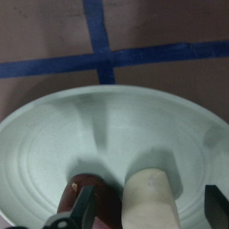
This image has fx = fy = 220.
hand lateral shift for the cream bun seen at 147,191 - Left: 0.1 cm.
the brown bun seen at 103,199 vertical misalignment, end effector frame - Down: 0.9 cm.
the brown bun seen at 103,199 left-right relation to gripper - Left.
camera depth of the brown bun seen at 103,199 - 17.1 cm.
